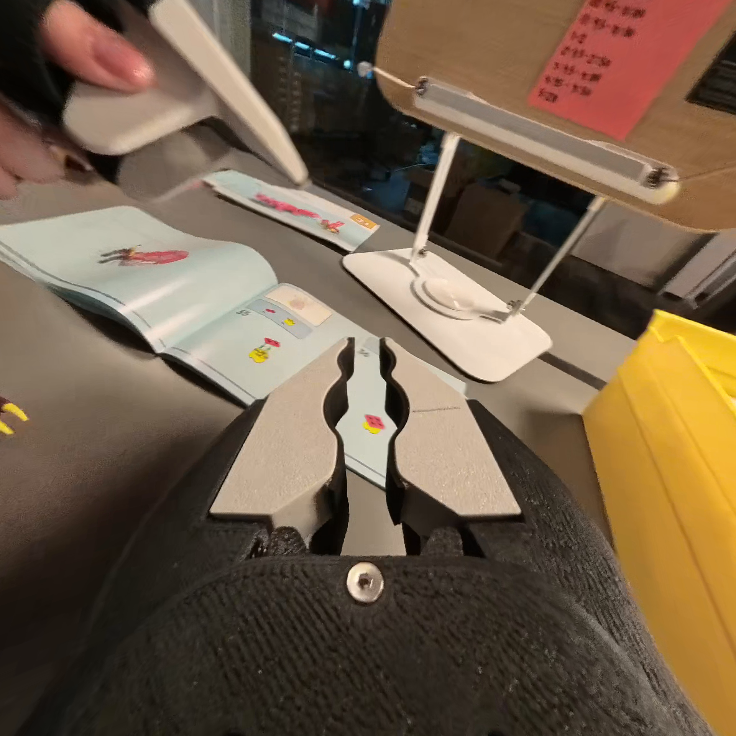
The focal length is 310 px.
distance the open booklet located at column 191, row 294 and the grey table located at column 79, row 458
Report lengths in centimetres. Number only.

12.2

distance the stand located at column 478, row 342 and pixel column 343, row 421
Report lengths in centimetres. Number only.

17.7

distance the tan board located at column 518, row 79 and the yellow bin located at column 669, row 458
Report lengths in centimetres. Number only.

28.4

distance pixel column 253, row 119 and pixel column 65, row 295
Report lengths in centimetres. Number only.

19.7

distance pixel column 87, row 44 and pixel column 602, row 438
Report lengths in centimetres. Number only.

34.0

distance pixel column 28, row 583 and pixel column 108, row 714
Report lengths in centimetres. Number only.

12.8

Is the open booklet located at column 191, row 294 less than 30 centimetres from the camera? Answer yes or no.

Yes.

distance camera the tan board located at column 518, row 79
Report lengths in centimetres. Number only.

23.8

